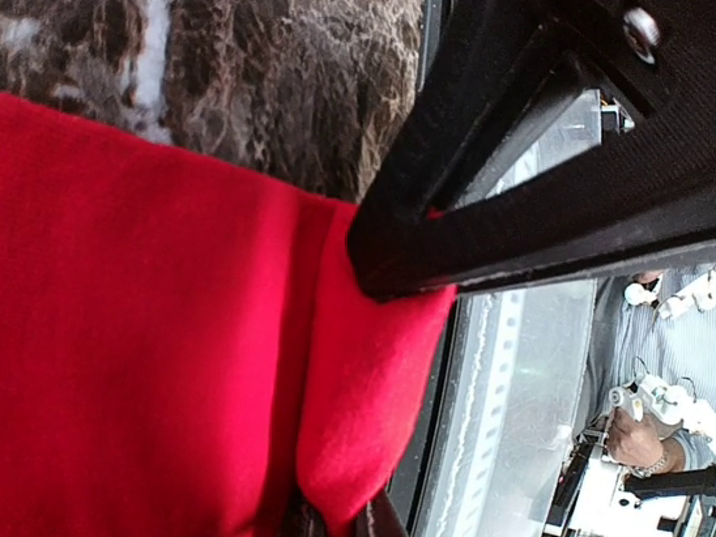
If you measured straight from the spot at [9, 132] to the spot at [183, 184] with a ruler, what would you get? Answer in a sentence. Measured in 3D, the distance from the spot at [9, 132] to the spot at [183, 184] is 2.7 centimeters.
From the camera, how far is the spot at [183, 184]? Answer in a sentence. The estimated depth of the spot at [183, 184] from the camera is 6.2 centimeters.
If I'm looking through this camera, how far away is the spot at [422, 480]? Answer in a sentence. Measured from the camera, the spot at [422, 480] is 15.3 centimeters away.
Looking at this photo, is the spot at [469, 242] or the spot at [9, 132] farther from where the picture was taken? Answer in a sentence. In this photo, of the spot at [469, 242] and the spot at [9, 132], the more distant one is the spot at [469, 242].
